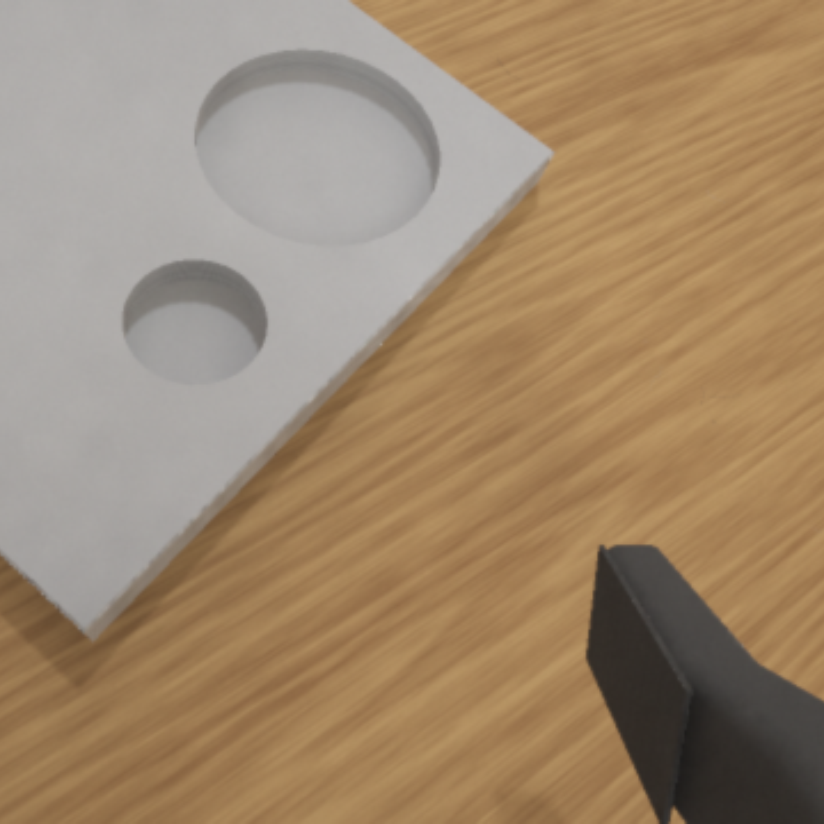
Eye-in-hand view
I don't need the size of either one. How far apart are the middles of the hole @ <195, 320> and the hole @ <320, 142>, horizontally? 51 mm
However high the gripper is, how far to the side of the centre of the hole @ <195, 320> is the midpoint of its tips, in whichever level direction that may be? 58 mm
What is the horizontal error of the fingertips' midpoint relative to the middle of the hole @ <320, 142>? 102 mm
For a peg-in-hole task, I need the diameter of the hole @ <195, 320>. 27 mm
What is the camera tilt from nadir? 27°
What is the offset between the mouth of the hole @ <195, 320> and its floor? 8 mm
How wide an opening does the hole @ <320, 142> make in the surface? 53 mm
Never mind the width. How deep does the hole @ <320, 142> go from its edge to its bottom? 6 mm
